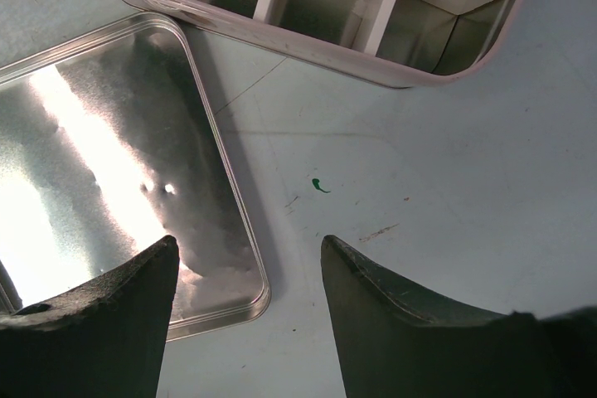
**I want to know the distance between the gripper fingertips and the metal tin @ 64,152.**
137 mm.

